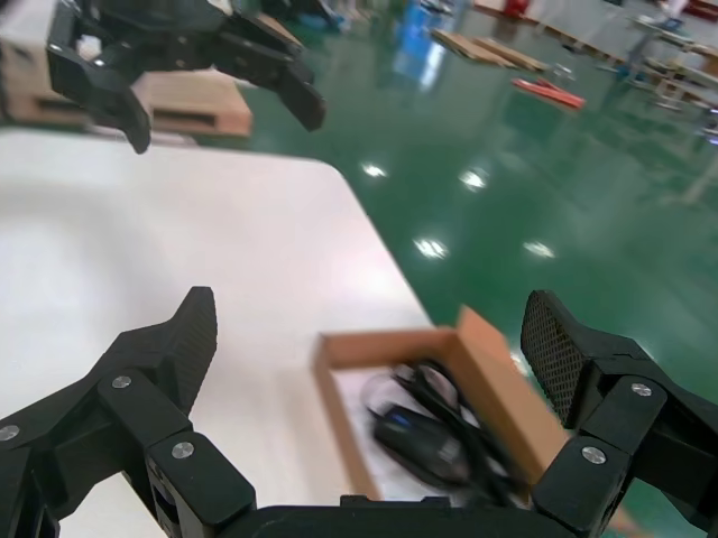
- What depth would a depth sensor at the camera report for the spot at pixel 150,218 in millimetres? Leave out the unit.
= 694
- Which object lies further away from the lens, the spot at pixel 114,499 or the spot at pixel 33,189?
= spot at pixel 33,189
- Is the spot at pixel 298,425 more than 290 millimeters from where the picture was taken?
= yes
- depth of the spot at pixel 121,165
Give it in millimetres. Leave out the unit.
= 779
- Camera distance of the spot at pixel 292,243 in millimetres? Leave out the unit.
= 720
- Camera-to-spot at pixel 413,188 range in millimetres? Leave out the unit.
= 2703
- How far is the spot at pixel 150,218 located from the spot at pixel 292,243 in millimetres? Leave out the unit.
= 206
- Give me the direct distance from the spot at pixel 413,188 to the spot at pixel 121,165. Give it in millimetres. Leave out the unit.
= 2059
